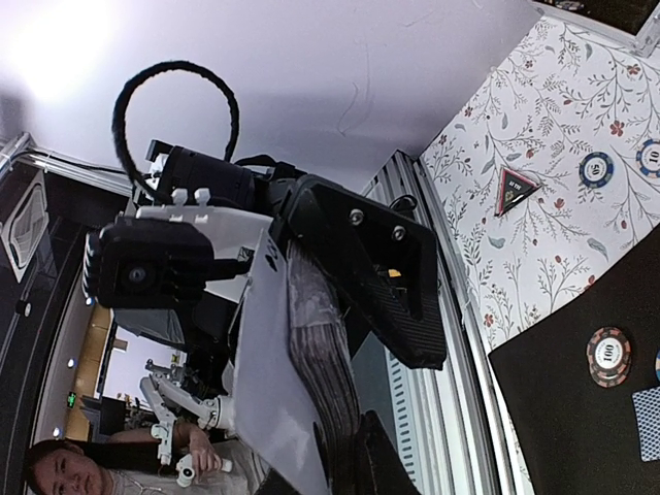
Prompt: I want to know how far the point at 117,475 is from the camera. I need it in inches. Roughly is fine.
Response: Somewhere near 28 inches.

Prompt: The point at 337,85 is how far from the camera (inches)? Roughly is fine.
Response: 21 inches.

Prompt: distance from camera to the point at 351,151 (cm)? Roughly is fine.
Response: 64 centimeters from the camera.

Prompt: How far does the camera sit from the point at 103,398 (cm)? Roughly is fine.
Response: 244 centimeters.

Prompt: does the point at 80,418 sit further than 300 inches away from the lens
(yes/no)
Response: no

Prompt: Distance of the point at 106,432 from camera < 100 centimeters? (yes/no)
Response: no

